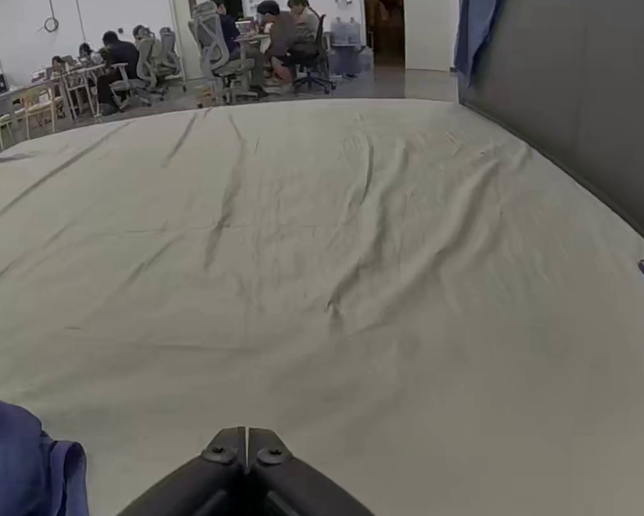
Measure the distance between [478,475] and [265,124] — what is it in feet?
3.09

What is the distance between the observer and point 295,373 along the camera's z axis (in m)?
0.30

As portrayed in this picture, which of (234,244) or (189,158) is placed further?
(189,158)

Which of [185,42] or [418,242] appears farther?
[185,42]

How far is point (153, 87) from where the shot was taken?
4254 millimetres

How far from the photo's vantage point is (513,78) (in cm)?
83.8

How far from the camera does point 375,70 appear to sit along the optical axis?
20.013ft

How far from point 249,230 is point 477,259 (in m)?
0.30

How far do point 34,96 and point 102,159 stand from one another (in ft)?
15.71

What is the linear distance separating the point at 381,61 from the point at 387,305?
729.8 centimetres

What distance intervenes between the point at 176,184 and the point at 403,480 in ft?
1.97

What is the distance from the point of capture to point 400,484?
0.715 ft

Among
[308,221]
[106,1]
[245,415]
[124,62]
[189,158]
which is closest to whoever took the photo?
[245,415]

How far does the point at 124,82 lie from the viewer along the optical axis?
12.844 feet

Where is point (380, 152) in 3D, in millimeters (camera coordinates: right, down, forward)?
(127, -220, 751)

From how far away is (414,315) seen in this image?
0.36 meters

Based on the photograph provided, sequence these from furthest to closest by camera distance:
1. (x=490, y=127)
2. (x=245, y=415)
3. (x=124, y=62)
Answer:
(x=124, y=62) > (x=490, y=127) > (x=245, y=415)

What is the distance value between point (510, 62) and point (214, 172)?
0.83 m

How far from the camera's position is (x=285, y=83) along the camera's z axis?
404.5cm

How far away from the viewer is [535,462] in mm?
223

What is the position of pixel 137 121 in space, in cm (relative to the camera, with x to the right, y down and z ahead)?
(-65.2, -51.1, 115.9)

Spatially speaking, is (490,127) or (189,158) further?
(490,127)

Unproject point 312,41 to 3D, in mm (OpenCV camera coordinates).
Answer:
(-5, -2455, 3728)
